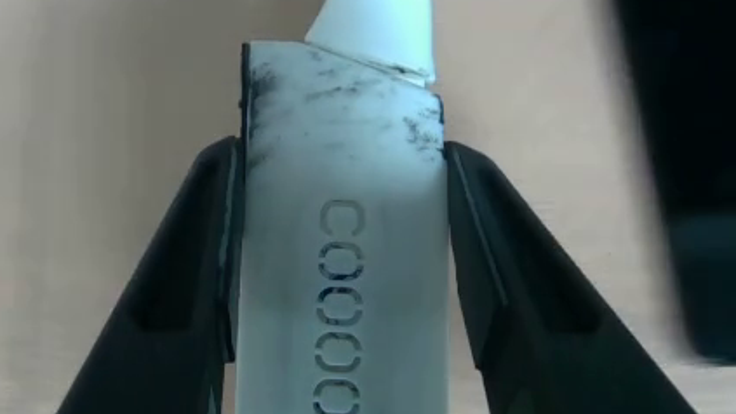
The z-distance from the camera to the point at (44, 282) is 20 cm.
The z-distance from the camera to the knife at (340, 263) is 12 cm.
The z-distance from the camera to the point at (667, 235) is 23 cm.
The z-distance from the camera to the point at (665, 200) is 23 cm.
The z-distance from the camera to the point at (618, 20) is 25 cm.
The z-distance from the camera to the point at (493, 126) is 23 cm.
